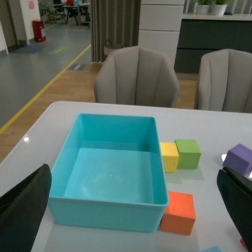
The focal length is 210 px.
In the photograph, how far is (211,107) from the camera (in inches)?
41.15

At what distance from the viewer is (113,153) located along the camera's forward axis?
65.0cm

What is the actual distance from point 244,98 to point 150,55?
501mm

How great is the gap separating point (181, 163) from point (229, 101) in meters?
0.62

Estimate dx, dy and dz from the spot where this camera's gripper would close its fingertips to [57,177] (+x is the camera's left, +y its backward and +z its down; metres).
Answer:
(0.154, -0.348, 0.091)

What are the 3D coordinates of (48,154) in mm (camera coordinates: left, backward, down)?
(242, -639, 89)

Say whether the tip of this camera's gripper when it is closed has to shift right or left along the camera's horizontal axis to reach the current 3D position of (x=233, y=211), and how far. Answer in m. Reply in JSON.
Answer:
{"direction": "right", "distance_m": 0.043}

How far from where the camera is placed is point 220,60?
1007 mm

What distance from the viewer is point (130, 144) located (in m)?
0.69

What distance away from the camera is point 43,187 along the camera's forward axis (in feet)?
0.29

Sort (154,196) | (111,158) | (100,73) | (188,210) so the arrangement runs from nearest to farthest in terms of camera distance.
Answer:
(188,210), (154,196), (111,158), (100,73)

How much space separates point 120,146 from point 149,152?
0.304 feet

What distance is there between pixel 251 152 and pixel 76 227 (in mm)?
492

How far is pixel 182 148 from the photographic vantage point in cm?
58.3

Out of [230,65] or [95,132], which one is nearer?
[95,132]

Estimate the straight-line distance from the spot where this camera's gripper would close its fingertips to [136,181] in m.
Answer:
0.47

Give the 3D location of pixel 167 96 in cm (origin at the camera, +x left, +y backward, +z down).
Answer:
(-19.4, -100.9, -14.0)

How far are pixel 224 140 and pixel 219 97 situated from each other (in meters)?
0.36

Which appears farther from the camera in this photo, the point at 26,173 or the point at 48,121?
the point at 48,121

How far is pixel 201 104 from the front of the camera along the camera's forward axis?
1.03 meters

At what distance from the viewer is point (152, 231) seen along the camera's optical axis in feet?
1.41

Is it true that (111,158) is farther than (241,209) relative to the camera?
Yes

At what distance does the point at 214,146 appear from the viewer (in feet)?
2.32

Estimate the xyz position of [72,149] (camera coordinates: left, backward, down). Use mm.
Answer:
(148, -572, 65)

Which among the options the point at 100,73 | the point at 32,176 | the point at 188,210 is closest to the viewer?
the point at 32,176

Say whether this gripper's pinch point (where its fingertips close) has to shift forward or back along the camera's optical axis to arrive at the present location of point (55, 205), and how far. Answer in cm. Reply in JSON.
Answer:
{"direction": "forward", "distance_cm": 29.2}

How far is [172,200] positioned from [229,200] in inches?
14.48
